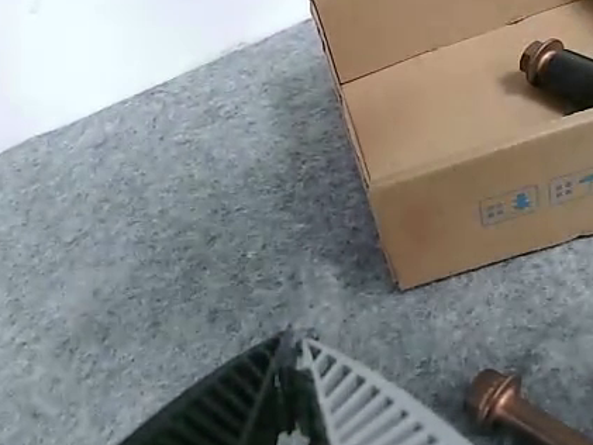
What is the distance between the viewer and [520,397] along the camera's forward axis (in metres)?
0.178

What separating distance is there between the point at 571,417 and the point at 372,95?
189mm

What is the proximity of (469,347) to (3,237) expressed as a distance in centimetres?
25.5

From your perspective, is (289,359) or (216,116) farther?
(216,116)

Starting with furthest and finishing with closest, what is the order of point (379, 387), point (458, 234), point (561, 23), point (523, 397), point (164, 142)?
point (164, 142), point (561, 23), point (458, 234), point (523, 397), point (379, 387)

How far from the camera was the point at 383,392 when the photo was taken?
0.104 m

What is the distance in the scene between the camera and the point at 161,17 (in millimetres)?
388

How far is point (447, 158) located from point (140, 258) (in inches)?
6.24

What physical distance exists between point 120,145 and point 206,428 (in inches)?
11.57

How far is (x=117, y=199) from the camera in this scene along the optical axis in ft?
1.091

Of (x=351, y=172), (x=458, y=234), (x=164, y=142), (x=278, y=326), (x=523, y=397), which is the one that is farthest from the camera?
(x=164, y=142)

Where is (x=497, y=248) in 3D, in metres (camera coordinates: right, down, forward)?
(0.069, 0.009, 0.217)

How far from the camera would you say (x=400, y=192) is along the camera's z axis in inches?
7.65

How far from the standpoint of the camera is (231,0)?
0.391 m

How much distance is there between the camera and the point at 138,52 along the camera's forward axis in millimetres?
398

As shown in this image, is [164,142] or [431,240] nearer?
[431,240]

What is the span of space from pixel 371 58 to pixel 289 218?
102mm

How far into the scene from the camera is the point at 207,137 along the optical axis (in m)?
0.347

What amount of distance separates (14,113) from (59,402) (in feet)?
0.741

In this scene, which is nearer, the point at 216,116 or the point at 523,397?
the point at 523,397

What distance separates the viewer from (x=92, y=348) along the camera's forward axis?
26.1 cm

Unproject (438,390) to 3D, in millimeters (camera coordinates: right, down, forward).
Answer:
(45, 53, 197)

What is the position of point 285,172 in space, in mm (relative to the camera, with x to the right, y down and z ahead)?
(-5, -24, 303)
